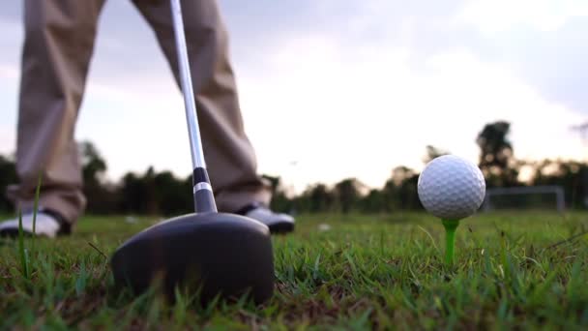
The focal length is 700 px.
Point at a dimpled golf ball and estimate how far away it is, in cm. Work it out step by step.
Position in the image: (451, 188)
Edge pixels: (419, 178), (484, 196)
Apparent size = √((484 - 419)² + (196 - 178)²) = 67 px
Physical size ≈ 4.7 cm
Distance = focal length · physical size / apparent size = 700 · 4.7 / 67 = 49.1 cm
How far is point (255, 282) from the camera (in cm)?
41.5
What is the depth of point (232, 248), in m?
0.407
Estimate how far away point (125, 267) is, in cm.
41.2
